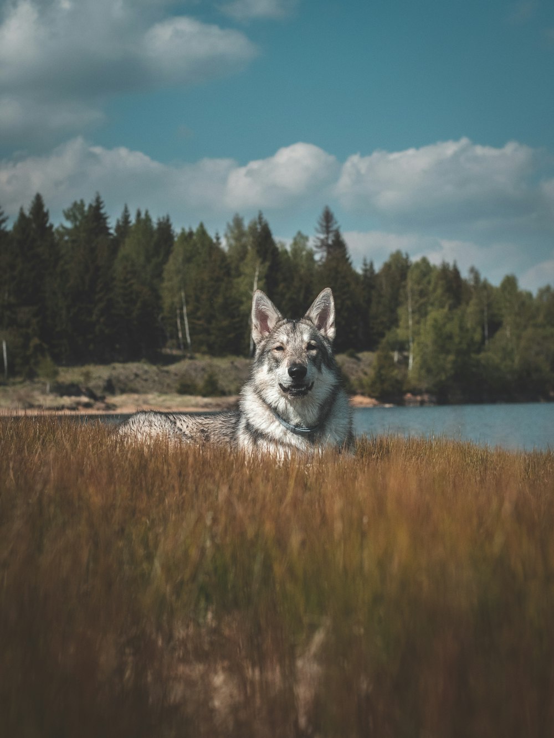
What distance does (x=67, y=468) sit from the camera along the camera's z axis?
4.70 meters

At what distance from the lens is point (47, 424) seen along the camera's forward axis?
7.75m

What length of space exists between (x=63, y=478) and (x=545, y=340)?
76.5 metres

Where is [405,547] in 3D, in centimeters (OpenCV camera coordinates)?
(61, 84, 278)

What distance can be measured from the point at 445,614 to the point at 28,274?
60488 mm

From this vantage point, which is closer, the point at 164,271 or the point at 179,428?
the point at 179,428

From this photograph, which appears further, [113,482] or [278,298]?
[278,298]

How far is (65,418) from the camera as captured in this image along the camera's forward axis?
8.19 m

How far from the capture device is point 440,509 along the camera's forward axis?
3.56 metres

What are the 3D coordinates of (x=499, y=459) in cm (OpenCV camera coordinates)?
(292, 119, 773)

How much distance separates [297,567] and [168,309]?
74.8m

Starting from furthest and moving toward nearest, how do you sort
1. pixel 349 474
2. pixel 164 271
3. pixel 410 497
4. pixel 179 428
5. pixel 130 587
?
pixel 164 271 → pixel 179 428 → pixel 349 474 → pixel 410 497 → pixel 130 587

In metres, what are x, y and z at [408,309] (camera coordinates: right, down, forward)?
(17.36, -7.85, 77.94)

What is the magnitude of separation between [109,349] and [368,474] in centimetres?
6445

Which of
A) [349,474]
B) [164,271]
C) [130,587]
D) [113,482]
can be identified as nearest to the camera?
[130,587]

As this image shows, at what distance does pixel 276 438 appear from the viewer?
22.0ft

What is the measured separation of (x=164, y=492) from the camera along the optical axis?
14.1ft

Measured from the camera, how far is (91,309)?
6388 centimetres

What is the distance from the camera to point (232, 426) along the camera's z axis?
8078 millimetres

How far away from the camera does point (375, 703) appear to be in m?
1.92

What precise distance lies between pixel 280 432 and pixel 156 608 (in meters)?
4.17

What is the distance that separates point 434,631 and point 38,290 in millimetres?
61431
